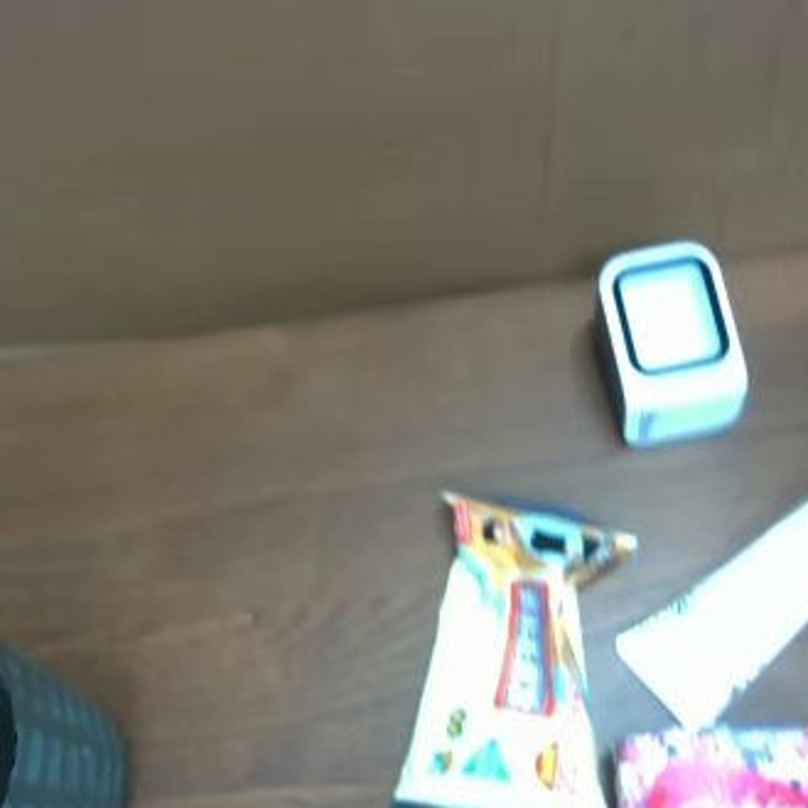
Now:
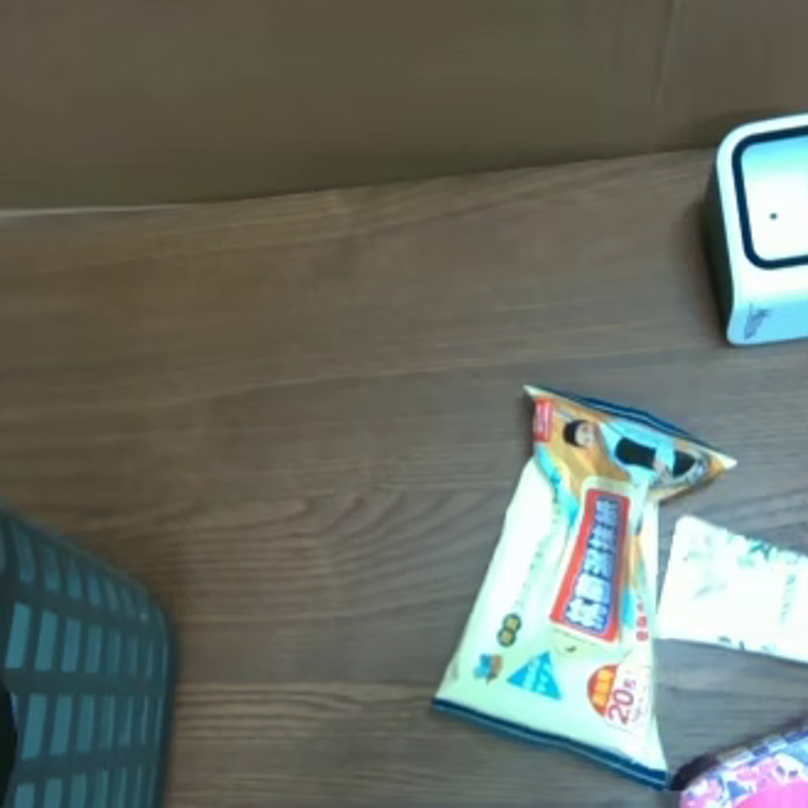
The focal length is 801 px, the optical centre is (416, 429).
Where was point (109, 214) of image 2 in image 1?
[55, 354]
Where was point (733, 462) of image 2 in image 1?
[635, 543]
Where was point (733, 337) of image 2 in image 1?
[629, 439]
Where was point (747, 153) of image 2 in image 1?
[625, 281]
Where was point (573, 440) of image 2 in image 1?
[492, 538]
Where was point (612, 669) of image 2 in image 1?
[555, 746]
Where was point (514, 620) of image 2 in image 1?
[460, 711]
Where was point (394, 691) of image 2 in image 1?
[348, 792]
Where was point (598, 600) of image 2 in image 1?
[533, 683]
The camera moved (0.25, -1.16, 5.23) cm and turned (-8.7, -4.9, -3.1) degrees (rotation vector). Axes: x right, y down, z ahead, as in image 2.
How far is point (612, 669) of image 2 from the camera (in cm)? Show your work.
Match in image 1: (555, 746)
Lens distortion: small
Without the rotation = (555, 746) rotated by (8.7, 4.9, 3.1) degrees = (605, 625)
Shift in y = 625 − 669 = -44 px
Pixels from centre = 625 − 429 = 196 px
Depth = (focal length × move down − pixels from centre × move ahead) ÷ shift = (801 × (-1.16) − 196 × 5.23) ÷ (-44) = (-929.16 − 1025.08) ÷ (-44) = -1954.24 ÷ (-44) = 44.4 cm
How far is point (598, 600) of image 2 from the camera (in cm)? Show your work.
Match in image 1: (533, 683)
Lens distortion: small
Without the rotation = (533, 683) rotated by (8.7, 4.9, 3.1) degrees = (588, 565)
Shift in y = 565 − 600 = -35 px
Pixels from centre = 565 − 429 = 136 px
Depth = (focal length × move down − pixels from centre × move ahead) ÷ shift = (801 × (-1.16) − 136 × 5.23) ÷ (-35) = (-929.16 − 711.28) ÷ (-35) = -1640.44 ÷ (-35) = 46.9 cm
